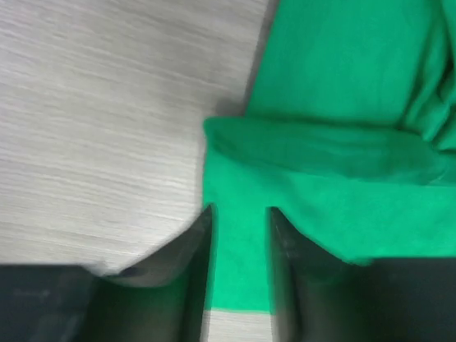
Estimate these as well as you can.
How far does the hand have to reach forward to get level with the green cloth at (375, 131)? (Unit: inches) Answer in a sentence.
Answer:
Depth-wise, along the approach, the green cloth lies in front of the fingers by 2.1 in.
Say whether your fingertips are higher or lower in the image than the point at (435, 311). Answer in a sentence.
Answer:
In the image, the fingertips appear higher than the point at (435, 311).
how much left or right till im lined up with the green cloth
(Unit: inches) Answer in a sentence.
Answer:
The side-to-side move that centers the gripper on the green cloth is 3.0 in right.
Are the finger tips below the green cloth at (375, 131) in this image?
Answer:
Yes.
